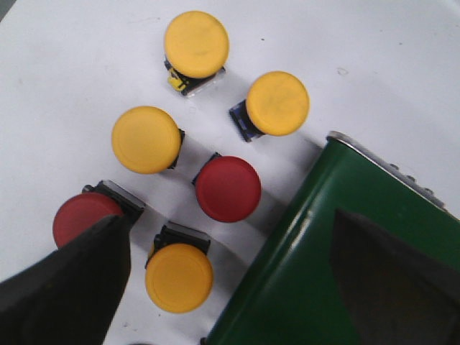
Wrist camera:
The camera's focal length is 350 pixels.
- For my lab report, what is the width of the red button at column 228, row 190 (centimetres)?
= 3.7
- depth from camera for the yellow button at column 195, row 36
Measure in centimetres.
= 20.4
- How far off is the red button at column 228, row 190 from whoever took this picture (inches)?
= 7.9
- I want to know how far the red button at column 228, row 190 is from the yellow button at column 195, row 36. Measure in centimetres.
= 9.1
